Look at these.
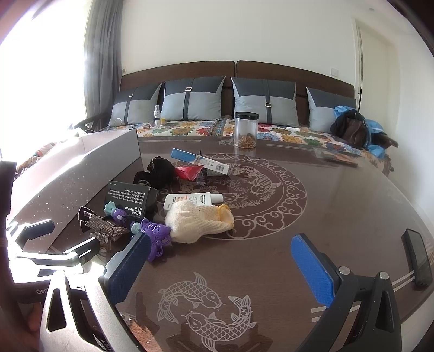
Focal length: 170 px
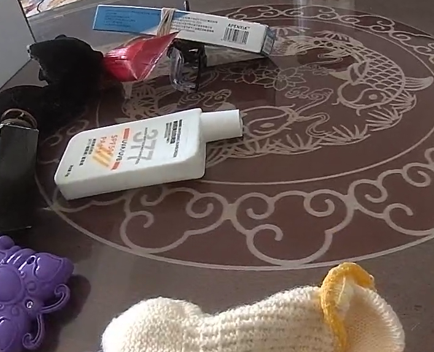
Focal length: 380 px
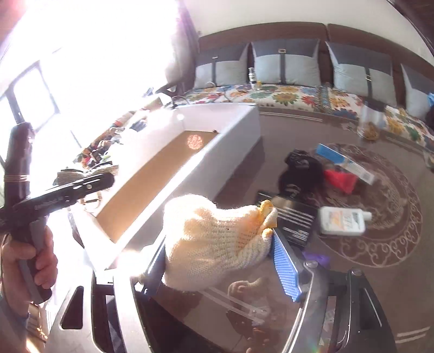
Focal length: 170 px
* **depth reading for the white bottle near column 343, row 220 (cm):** 21.6
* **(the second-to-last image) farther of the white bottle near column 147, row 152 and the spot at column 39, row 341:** white bottle near column 147, row 152
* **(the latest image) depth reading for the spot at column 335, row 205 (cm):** 25.6
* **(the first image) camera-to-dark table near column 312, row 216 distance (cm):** 28.0
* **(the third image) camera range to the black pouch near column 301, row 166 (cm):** 28.5
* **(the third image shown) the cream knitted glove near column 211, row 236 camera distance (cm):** 9.8
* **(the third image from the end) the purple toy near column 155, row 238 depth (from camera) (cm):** 20.7
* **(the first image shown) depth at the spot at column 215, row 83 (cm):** 124.8
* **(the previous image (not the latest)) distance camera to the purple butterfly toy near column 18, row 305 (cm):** 14.2
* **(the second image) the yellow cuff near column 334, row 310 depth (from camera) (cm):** 10.2
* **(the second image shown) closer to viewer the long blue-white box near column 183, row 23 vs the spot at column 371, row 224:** spot at column 371, row 224
